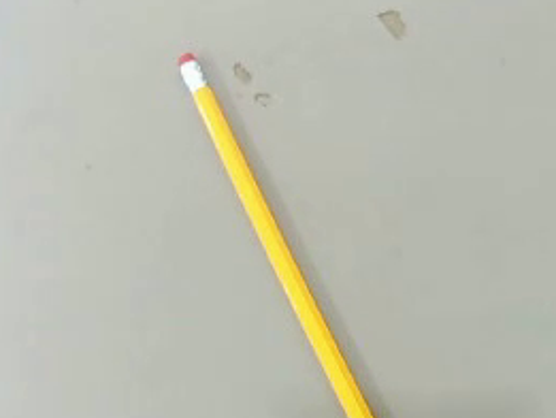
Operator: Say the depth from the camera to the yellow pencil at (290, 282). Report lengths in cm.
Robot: 25.9 centimeters
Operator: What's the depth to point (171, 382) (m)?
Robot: 0.273 meters
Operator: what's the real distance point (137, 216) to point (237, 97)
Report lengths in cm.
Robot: 5.8 centimeters
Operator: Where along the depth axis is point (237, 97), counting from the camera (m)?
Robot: 0.287 meters
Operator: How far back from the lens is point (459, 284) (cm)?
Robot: 24.5 centimeters
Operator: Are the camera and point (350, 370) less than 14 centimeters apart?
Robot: No
